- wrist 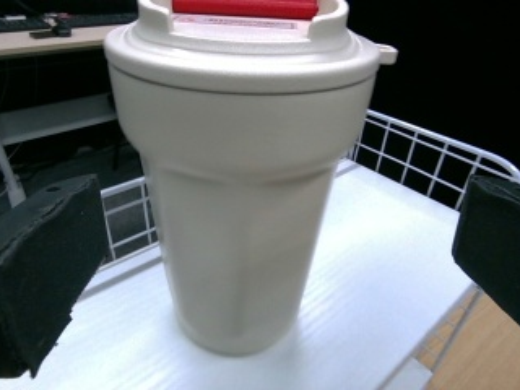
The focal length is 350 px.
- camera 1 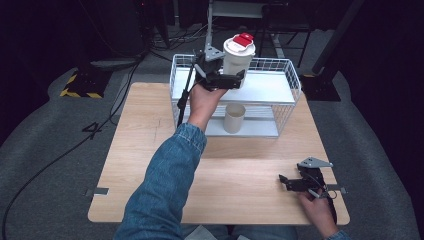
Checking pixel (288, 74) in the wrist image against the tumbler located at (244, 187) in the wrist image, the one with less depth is pixel (288, 74) in the wrist image.
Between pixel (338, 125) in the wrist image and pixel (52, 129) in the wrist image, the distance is 196.6 cm.
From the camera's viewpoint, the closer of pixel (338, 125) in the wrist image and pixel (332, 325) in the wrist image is pixel (338, 125) in the wrist image.
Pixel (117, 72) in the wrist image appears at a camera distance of 10.3 cm.
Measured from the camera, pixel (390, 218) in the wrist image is 27.3 cm away.
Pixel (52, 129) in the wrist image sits 173.5 cm from the camera.
